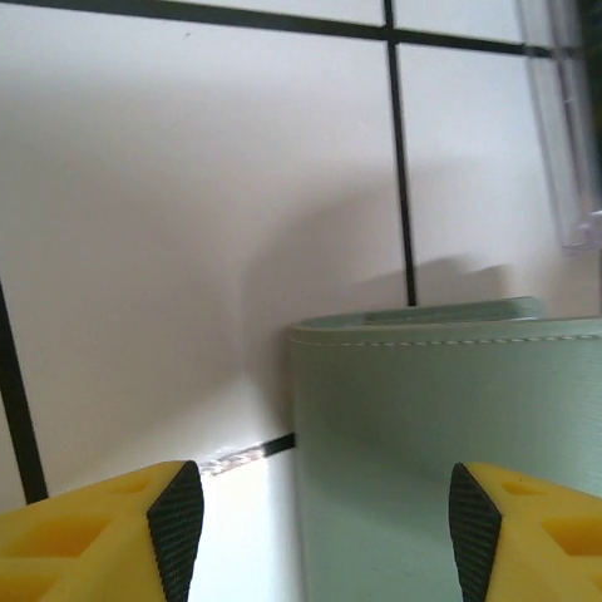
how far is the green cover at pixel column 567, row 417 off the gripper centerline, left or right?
Best guess: 5 centimeters to the right.
